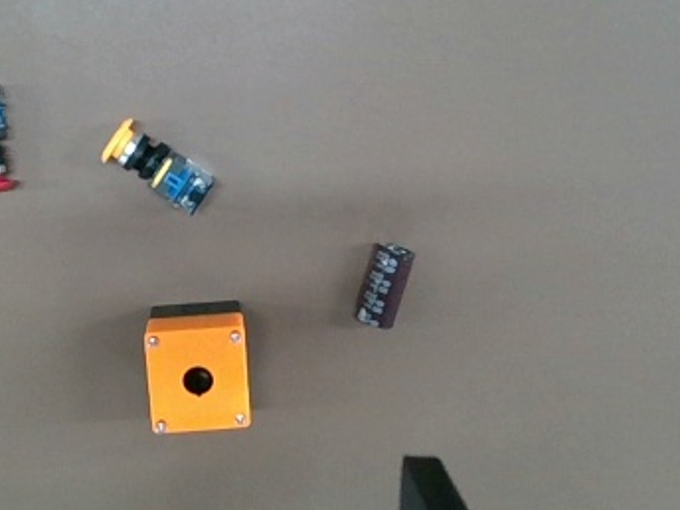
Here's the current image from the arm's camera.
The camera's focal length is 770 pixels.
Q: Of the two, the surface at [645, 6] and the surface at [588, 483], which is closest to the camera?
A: the surface at [645, 6]
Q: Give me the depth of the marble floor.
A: no marble floor in this image
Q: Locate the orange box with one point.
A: [196, 372]
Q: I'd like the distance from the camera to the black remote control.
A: no black remote control in view
